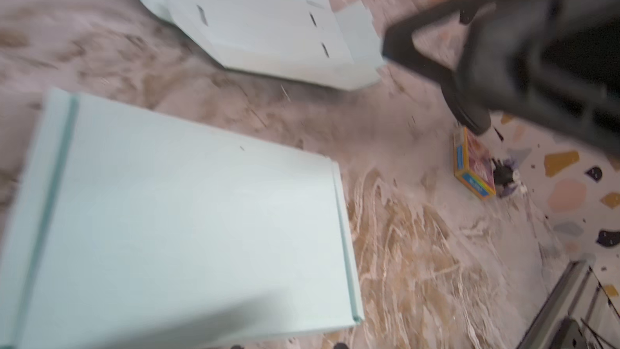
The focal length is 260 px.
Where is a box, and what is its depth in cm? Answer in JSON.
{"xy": [474, 173], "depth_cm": 35.2}
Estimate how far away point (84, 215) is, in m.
0.104
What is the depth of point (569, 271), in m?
0.449
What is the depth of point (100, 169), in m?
0.112
